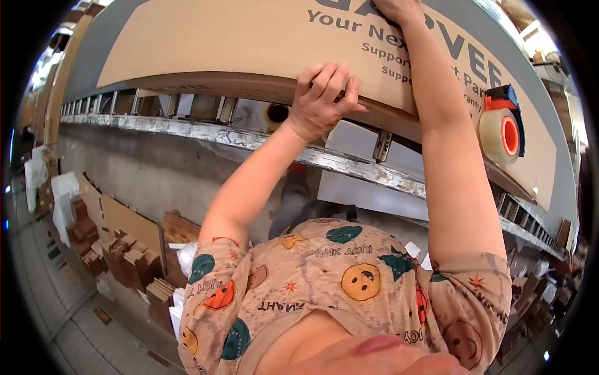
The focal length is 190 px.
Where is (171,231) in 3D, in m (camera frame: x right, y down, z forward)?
(-1.092, 0.304, 1.367)

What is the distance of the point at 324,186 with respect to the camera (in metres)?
1.066

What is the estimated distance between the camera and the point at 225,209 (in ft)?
0.933

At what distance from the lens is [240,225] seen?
0.963ft

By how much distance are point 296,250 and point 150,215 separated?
1.898 meters

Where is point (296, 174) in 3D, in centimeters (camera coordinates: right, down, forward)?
(-2.1, -13.9, 122.5)

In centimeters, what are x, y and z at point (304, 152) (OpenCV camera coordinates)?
(1.3, -10.3, 44.6)

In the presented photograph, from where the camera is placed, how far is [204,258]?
0.232 meters

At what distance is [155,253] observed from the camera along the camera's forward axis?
4.638ft

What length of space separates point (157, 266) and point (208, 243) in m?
1.914

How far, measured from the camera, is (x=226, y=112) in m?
0.428

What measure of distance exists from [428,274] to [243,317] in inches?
7.49

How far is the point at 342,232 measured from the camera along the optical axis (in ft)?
0.869

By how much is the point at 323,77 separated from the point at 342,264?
235 millimetres

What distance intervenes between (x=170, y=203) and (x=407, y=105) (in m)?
1.789

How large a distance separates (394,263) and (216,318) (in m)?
0.202

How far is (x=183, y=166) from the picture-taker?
4.456 feet

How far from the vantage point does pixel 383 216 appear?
51.17 inches
